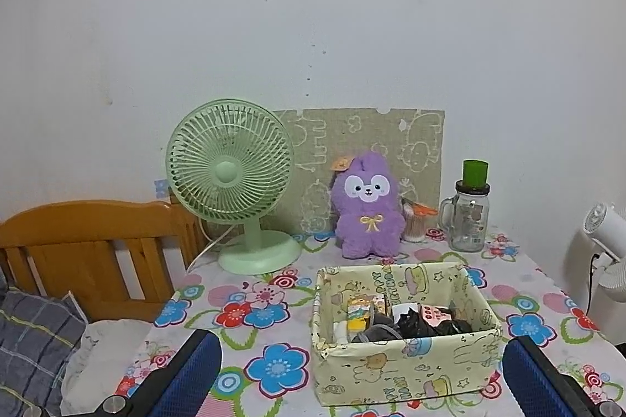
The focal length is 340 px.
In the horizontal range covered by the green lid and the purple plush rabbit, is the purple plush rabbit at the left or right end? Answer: Left.
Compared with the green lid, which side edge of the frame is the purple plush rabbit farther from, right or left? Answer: Right.
